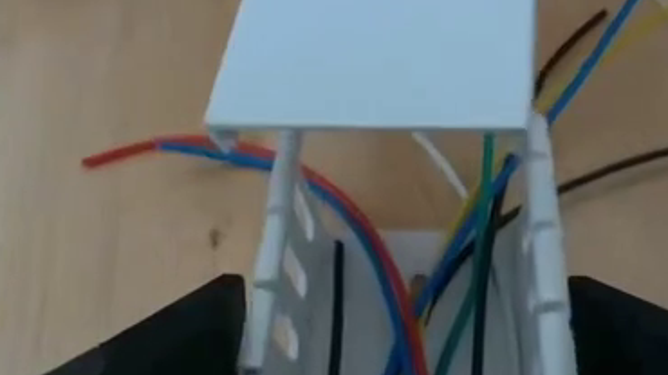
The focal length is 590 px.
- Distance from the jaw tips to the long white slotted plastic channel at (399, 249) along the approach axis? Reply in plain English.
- Close to 0.039 m.
